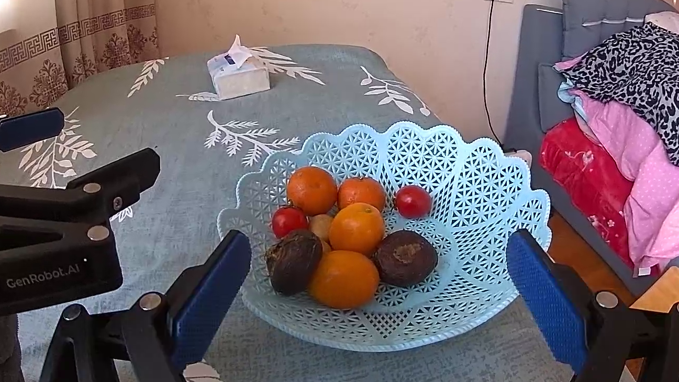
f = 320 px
Prompt: Going by the photo, to move the dark wrinkled fruit seen at x=293, y=259 to where the small red tomato seen at x=412, y=201 is, would you go right or left?
Response: right

Prompt: Considering the location of the dark wrinkled fruit seen at x=293, y=259, what displacement along the camera's left/right, up/down and forward/back would the light blue lattice basket seen at x=479, y=189 need to reach it? (Unit: inches)
Response: 5.1 inches to the left, then 1.1 inches down, then 3.3 inches back

Prompt: if the fingers only open to 0.7 inches, is the small red tomato seen at x=412, y=201 too wide for them? Return a boolean.
Response: true

Prompt: Identify the direction, left or right, in which the tissue pack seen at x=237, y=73 must move to be horizontally centred in the picture.
Response: right

Prompt: Hey, in this wrist-cam shot, is the tissue pack down or up from the light blue lattice basket seen at x=479, y=189?
Response: up

Prompt: If the robot picked up the light blue lattice basket seen at x=479, y=189 and set it down at the tissue pack, would the object move farther from the camera or closer to the camera?
Response: farther

